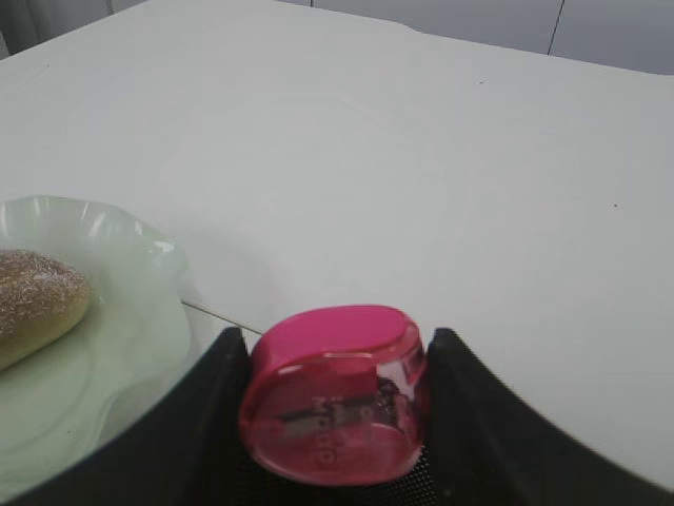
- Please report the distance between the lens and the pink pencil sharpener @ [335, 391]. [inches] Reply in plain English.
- Its depth is about 4.0 inches.
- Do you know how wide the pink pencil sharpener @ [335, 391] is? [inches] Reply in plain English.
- 1.4 inches wide.
